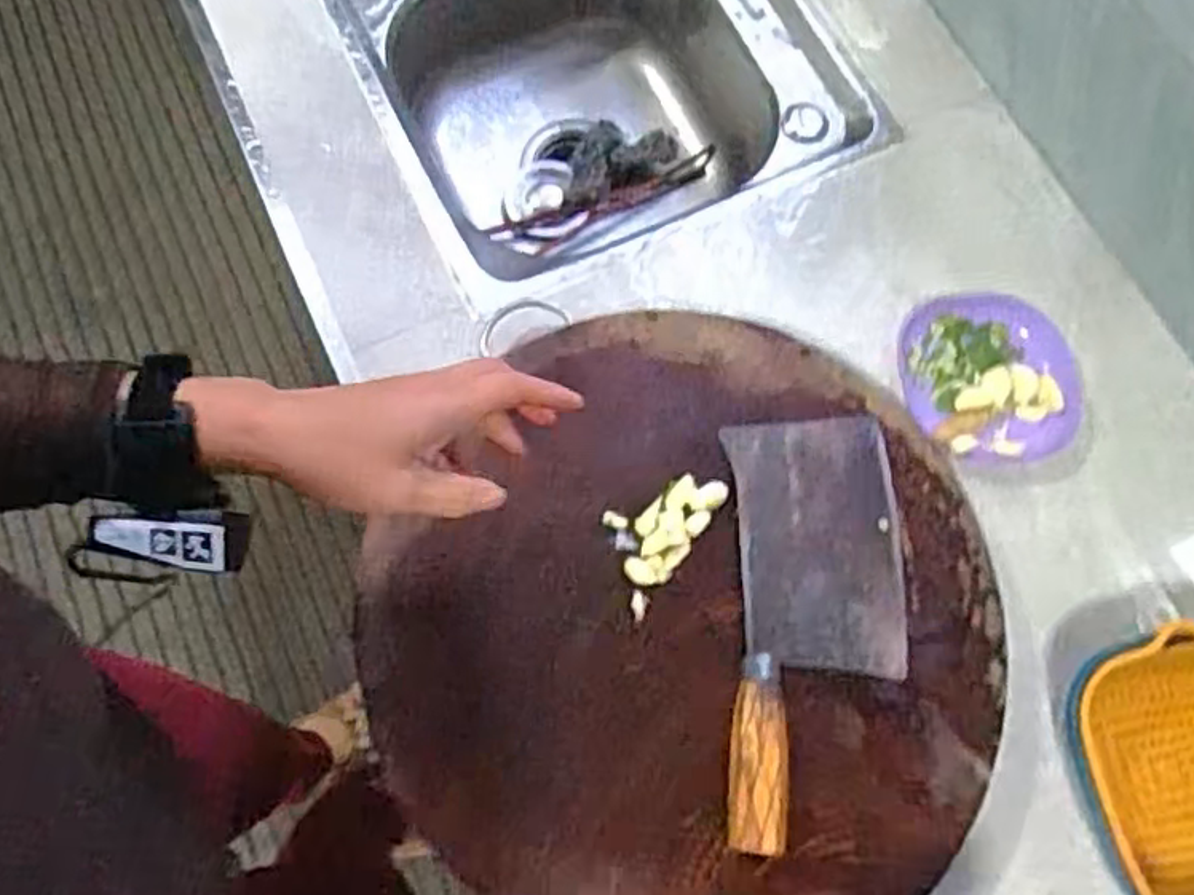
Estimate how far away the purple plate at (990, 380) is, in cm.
71.3
